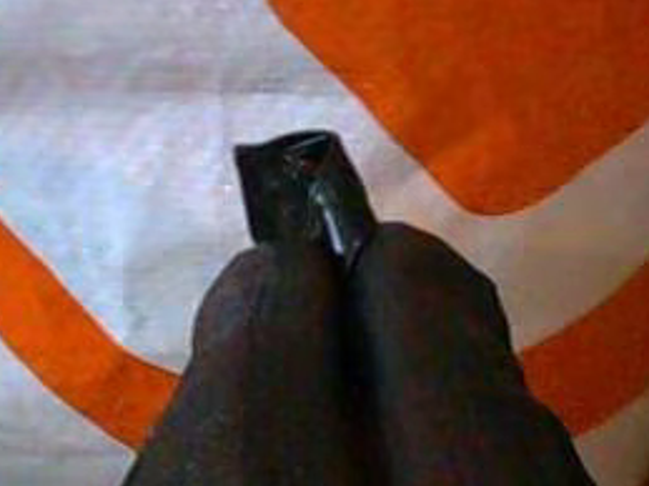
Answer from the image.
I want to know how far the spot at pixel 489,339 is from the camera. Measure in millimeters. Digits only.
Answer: 79
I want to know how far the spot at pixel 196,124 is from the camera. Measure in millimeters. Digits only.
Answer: 152
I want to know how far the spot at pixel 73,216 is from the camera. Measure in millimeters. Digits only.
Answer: 165
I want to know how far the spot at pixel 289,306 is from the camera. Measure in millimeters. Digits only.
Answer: 81
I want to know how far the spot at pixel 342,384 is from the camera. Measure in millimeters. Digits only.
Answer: 74
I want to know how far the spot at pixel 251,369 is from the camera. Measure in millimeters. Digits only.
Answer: 72
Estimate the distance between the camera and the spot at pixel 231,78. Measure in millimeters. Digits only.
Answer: 147
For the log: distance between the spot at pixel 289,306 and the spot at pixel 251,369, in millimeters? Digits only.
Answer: 10
